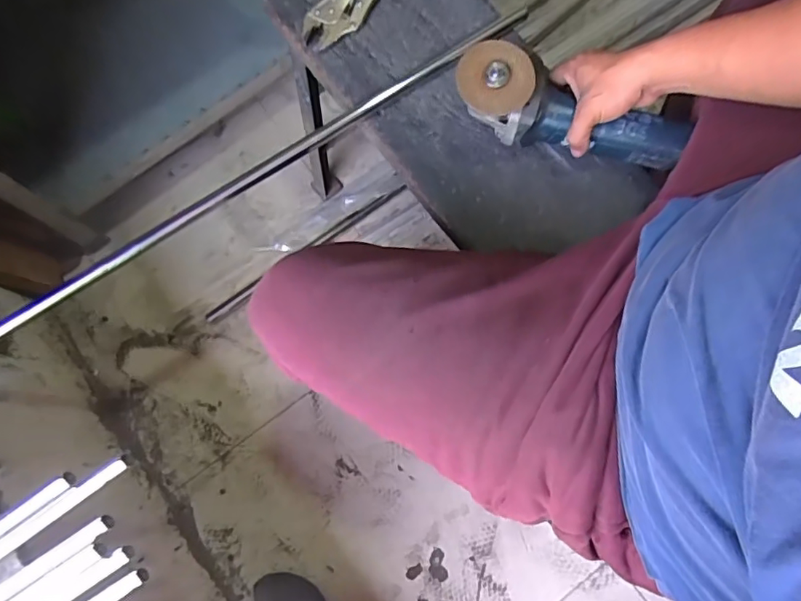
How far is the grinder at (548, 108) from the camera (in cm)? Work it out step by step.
Opposite edges: (456, 68), (672, 168)
Physical size ≈ 28.8 cm
Size in pixels = √((672 - 456)² + (168 - 68)²) = 238 px
Focal length ≈ 520 px
Depth = focal length · physical size / size in pixels = 520 · 28.8 / 238 = 62.9 cm
